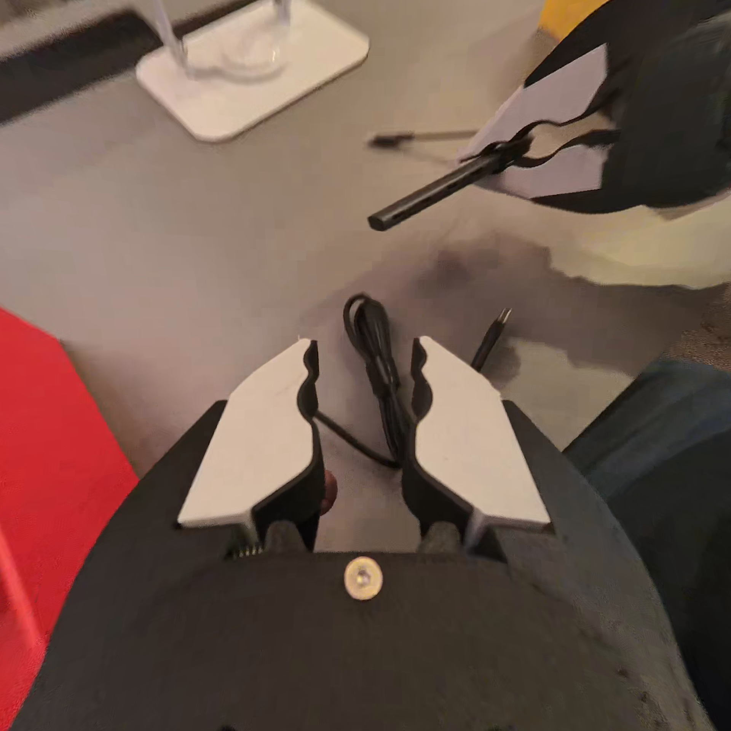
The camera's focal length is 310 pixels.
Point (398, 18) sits 0.372 m from the camera.
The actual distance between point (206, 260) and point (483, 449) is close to 0.272 m.
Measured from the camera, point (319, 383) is 0.226 m away.
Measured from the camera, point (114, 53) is 0.358 m away.
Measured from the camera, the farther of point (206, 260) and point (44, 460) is point (206, 260).
